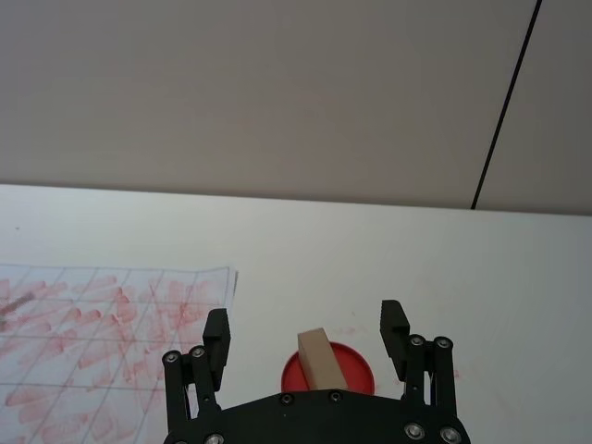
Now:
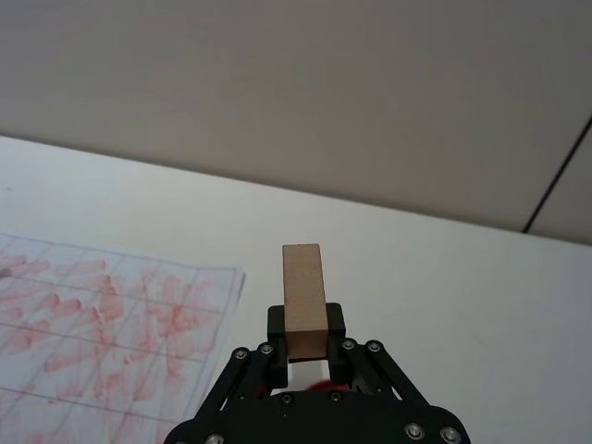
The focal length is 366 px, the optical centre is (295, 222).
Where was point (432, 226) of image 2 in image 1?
[391, 212]
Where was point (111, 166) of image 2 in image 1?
[108, 197]
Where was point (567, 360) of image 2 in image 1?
[508, 301]
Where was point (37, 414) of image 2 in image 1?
[79, 401]
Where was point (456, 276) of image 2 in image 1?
[414, 249]
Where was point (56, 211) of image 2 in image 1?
[66, 241]
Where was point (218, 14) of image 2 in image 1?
[189, 59]
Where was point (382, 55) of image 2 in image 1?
[327, 77]
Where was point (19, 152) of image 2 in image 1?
[23, 196]
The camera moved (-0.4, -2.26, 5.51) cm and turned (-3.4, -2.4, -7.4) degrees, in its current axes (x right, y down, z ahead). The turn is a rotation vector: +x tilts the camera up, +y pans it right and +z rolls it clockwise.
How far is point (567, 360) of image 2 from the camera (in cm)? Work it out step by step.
Match in image 1: (508, 301)
Lens distortion: small
Without the rotation = (508, 301) rotated by (3.4, 2.4, 7.4) degrees = (515, 308)
Parallax in x = 515 - 567 = -52 px
Pixels from centre = 515 - 295 = 220 px
Depth = (focal length * move right - pixels from centre * move ahead) / parallax = (366 * (-0.4) - 220 * 5.51) / (-52) = (-146.4 - 1212.2) / (-52) = -1358.6 / (-52) = 26.1 cm
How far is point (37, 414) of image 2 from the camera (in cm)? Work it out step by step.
Match in image 1: (79, 401)
Lens distortion: small
Without the rotation = (79, 401) rotated by (3.4, 2.4, 7.4) degrees = (85, 344)
Parallax in y = 344 - 414 = -70 px
Pixels from centre = 344 - 222 = 122 px
Depth = (focal length * move down - pixels from centre * move ahead) / parallax = (366 * (-2.26) - 122 * 5.51) / (-70) = (-827.16 - 672.22) / (-70) = -1499.38 / (-70) = 21.4 cm
